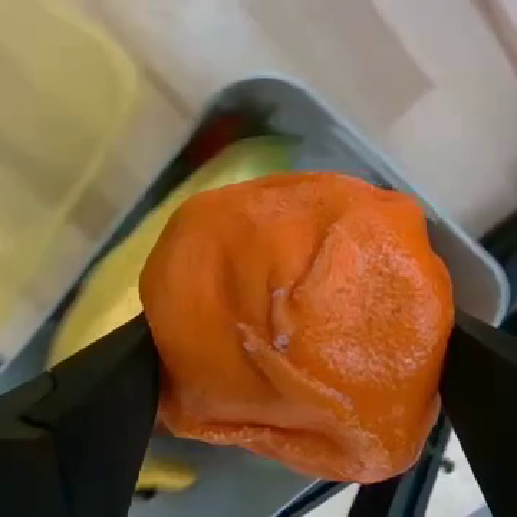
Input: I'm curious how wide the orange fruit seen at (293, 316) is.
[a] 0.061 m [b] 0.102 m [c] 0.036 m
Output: a
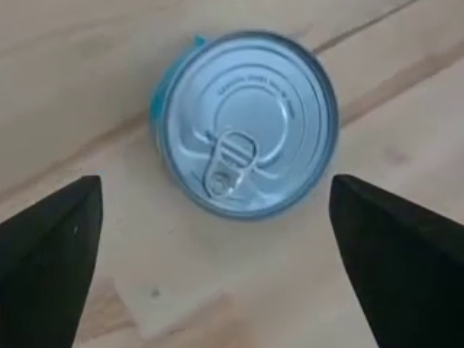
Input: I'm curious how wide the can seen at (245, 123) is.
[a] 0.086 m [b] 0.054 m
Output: a
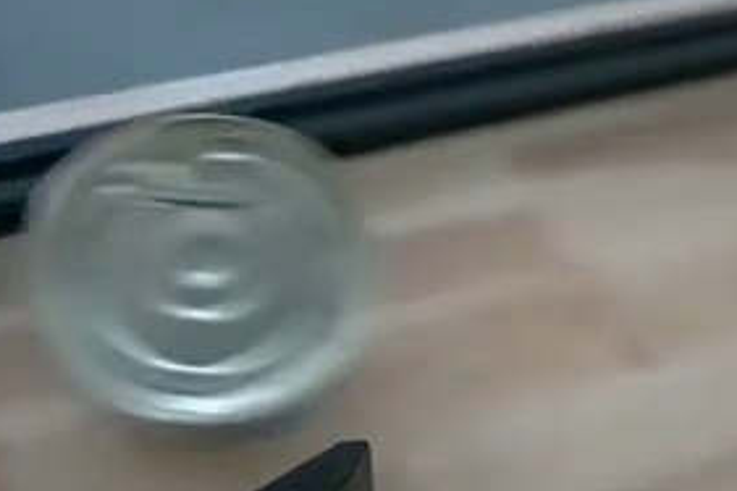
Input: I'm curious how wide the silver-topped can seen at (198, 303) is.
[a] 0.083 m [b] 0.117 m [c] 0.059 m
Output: a
